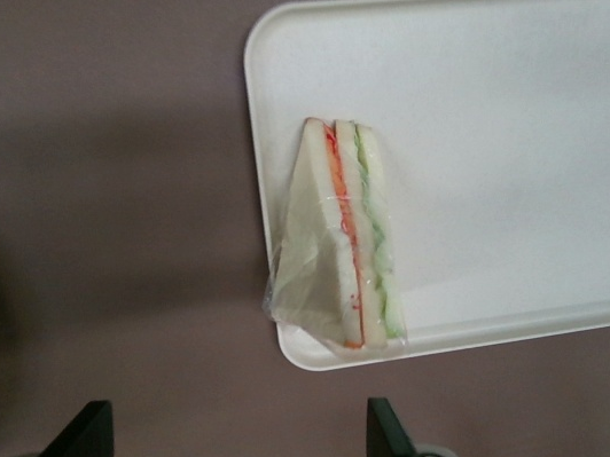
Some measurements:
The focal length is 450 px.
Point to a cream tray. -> (506, 102)
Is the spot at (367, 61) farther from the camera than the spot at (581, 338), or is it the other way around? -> Of the spot at (367, 61) and the spot at (581, 338), the camera is farther from the spot at (581, 338).
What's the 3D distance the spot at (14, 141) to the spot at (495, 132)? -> distance from the spot at (14, 141) to the spot at (495, 132) is roughly 325 millimetres
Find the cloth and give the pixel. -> I don't see the cloth anywhere in the frame.
